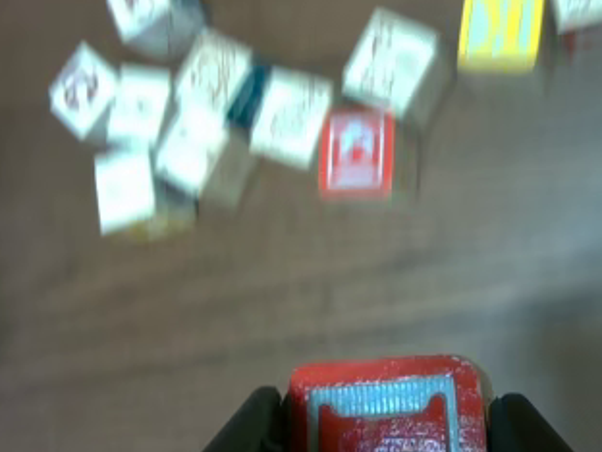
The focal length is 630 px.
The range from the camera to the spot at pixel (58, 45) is 36.6 cm.
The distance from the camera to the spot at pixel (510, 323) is 22.8 cm.
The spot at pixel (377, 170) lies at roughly 23.0 cm from the camera.
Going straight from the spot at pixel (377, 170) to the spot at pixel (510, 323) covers 7.6 cm.
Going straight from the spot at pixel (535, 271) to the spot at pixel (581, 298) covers 1.9 cm.
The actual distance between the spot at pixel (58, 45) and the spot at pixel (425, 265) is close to 24.6 cm.
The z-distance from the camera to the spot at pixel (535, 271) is 22.5 cm.
